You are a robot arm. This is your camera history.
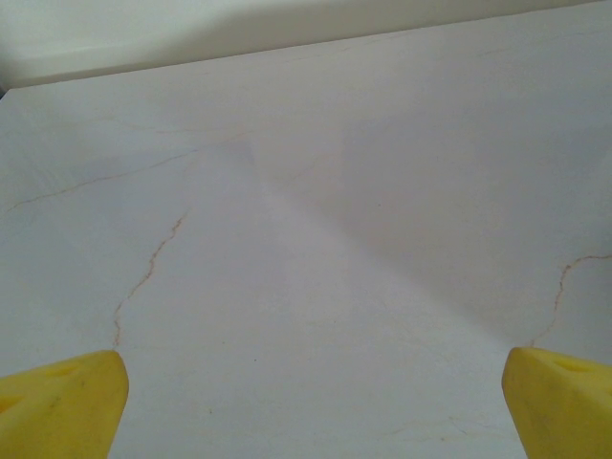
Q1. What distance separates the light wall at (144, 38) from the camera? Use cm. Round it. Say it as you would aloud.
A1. Forty centimetres.

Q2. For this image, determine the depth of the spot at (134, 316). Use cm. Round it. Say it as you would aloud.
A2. Twenty centimetres.

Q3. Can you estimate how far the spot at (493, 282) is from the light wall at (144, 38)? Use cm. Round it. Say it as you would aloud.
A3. Forty-one centimetres.

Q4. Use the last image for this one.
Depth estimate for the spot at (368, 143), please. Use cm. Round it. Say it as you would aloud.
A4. Twenty-seven centimetres.

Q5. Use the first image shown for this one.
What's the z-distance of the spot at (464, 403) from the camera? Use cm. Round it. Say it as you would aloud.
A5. Fifteen centimetres.

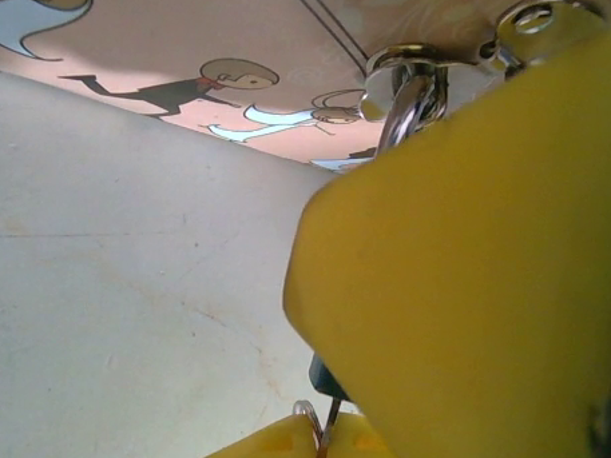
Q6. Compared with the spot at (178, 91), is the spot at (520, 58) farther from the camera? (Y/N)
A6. N.

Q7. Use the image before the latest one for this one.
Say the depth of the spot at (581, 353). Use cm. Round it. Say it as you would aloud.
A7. Sixteen centimetres.

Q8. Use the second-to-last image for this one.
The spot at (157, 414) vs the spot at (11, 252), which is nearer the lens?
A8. The spot at (157, 414).

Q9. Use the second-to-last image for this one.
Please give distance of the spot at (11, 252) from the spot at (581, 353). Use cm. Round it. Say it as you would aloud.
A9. Thirty-two centimetres.

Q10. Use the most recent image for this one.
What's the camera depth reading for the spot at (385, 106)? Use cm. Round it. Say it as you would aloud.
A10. Eight centimetres.

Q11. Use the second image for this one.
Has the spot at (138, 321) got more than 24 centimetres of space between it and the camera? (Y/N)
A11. N.

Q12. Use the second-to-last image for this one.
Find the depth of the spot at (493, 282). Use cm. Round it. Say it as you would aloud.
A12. Nineteen centimetres.

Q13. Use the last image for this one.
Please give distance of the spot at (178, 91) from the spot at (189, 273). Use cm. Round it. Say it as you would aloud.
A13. Five centimetres.

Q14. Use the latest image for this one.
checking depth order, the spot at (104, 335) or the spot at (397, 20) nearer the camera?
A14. The spot at (397, 20).

